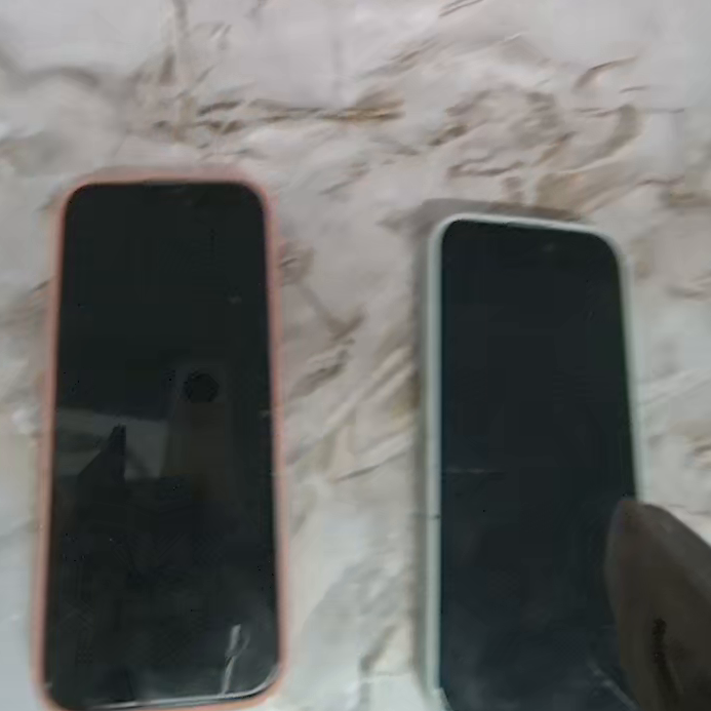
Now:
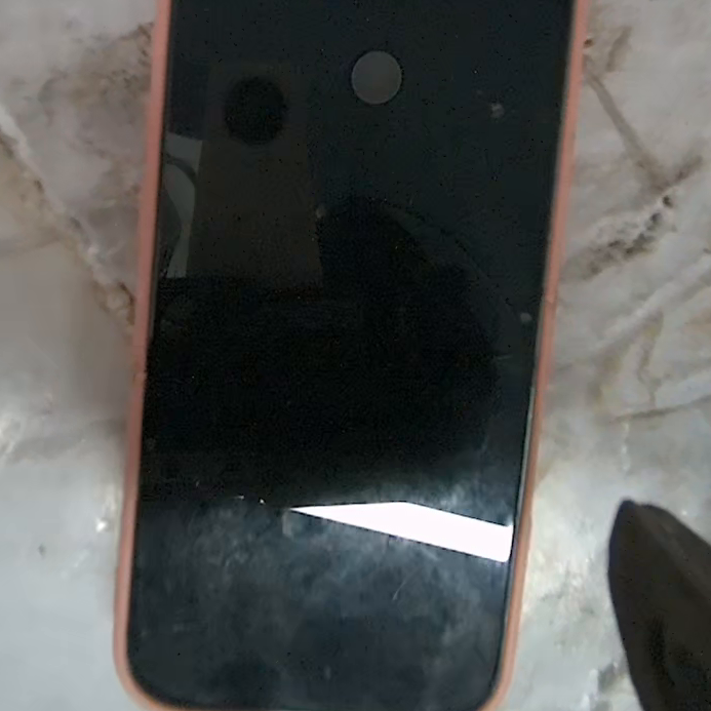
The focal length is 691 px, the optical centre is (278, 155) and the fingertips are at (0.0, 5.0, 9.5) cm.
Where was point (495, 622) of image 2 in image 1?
[271, 617]
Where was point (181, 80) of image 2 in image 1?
[66, 309]
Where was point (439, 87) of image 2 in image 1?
[202, 292]
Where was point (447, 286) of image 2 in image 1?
[219, 404]
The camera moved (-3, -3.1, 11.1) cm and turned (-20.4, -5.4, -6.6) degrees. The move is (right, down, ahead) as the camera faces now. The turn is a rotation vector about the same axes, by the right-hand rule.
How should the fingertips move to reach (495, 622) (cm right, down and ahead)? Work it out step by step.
In image 1: (271, 617)
Lens distortion: small
Without the rotation = (271, 617) rotated by (20.4, 5.4, 6.6) degrees = (301, 320)
Disparity in y = 320 − 622 = -302 px
Pixels from centre = 320 − 155 = 165 px
Depth = (focal length × move down − pixels from centre × move ahead) ÷ disparity = (691 × (-3.1) − 165 × 11.1) ÷ (-302) = (-2142.1 − 1831.5) ÷ (-302) = -3973.6 ÷ (-302) = 13.2 cm
Right of the camera ≈ 4.1 cm
Down from the camera ≈ 8.4 cm
Offset = (right, down, depth) − fingertips = (4.1, 8.4, 13.2) − (0.0, 5.0, 9.5) = (4.1, 3.4, 3.7) cm
If I closed now, would that point be between the fingertips? no
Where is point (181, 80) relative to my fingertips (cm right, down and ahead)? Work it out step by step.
In image 1: (66, 309)
Lens distortion: small, but non-square pixels can throw off triangulation
Depth ≈ 11.6 cm
Right of the camera = (x − centre x) × depth ÷ focal length = (181 − 278) × 11.6 ÷ 691 = -1.6 cm
Down from the camera = (y − centre y) × depth ÷ focal length = (80 − 155) × 11.6 ÷ 691 = -1.3 cm
Offset = (right, down, depth) − fingertips = (-1.6, -1.3, 11.6) − (0.0, 5.0, 9.5) = (-1.6, -6.3, 2.1) cm
If I closed now, would that point be between the fingertips? no
